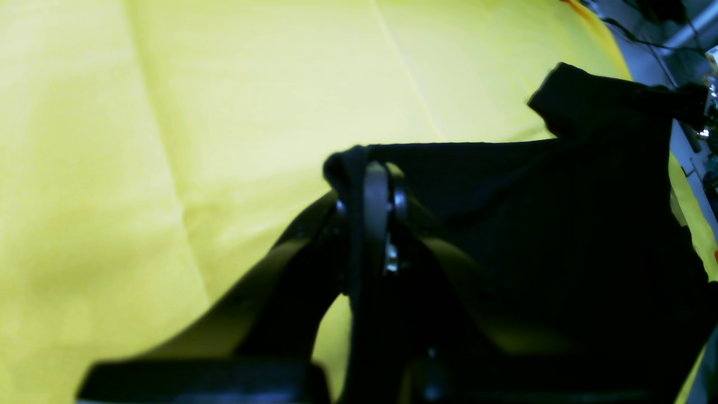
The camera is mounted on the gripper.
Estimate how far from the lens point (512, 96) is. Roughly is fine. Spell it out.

three hundred ninety-two millimetres

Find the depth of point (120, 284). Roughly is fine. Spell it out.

one hundred fifty-one millimetres

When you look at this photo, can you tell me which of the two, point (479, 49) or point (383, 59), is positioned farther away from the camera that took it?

point (479, 49)

